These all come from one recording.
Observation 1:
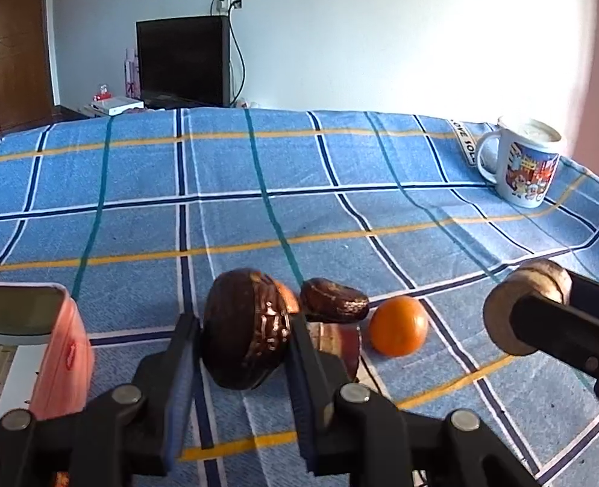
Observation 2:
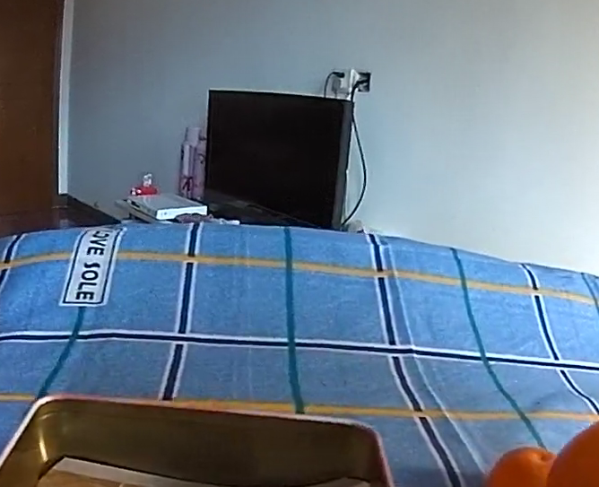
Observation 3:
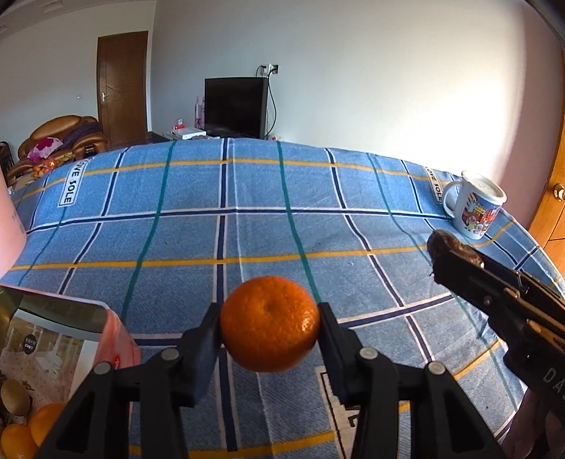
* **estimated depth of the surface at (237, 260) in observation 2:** 43.4 cm
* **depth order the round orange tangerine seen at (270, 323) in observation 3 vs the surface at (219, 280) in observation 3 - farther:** The surface at (219, 280) in observation 3
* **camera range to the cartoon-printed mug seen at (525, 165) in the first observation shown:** 38.0 cm
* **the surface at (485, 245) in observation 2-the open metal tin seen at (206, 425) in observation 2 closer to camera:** The open metal tin seen at (206, 425) in observation 2
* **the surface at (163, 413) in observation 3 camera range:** 4.2 cm
